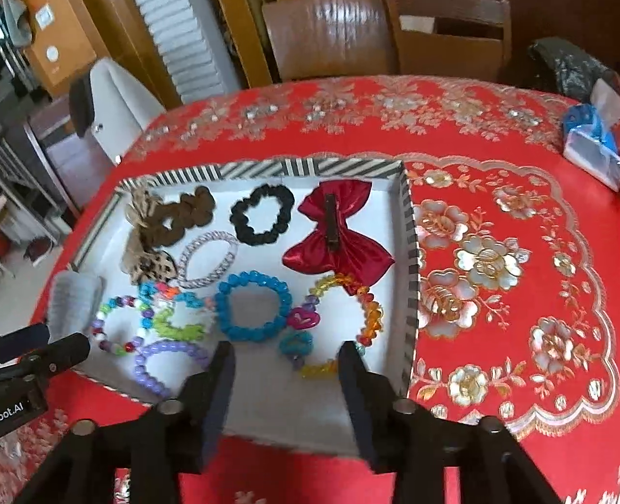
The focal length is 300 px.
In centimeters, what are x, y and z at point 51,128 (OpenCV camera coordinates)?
(-79.3, -41.6, 61.7)

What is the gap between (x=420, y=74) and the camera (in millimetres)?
692

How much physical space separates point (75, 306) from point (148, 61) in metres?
0.985

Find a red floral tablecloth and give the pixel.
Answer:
(496, 269)

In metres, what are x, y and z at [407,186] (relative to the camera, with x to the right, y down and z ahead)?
(0.079, -0.053, 0.229)

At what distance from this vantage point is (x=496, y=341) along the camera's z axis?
0.588 ft

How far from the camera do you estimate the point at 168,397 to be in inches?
7.32

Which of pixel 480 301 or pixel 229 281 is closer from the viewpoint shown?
pixel 480 301

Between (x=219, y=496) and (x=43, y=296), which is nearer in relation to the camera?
(x=219, y=496)

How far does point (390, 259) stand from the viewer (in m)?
0.220

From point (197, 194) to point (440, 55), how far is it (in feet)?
2.546

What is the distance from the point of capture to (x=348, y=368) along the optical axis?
3.99 inches

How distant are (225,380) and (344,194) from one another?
0.648ft

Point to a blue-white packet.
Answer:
[590, 145]

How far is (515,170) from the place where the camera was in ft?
0.913

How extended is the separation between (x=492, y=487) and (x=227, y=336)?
19.8 cm

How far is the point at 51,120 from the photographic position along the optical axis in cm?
60.0

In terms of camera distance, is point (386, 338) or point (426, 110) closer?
point (386, 338)

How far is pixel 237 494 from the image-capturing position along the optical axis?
14.2 centimetres
